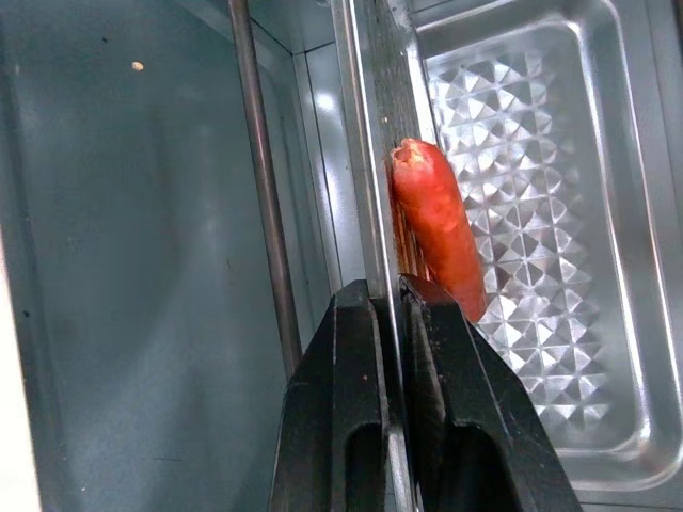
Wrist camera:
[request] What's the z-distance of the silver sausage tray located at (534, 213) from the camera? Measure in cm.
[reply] 20.6 centimetres
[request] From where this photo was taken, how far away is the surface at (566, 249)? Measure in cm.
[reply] 20.4 centimetres
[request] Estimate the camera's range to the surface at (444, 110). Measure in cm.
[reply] 21.3 centimetres
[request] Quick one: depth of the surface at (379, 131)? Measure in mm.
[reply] 91 millimetres
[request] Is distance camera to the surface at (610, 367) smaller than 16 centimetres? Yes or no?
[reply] no
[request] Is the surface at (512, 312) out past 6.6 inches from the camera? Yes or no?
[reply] yes
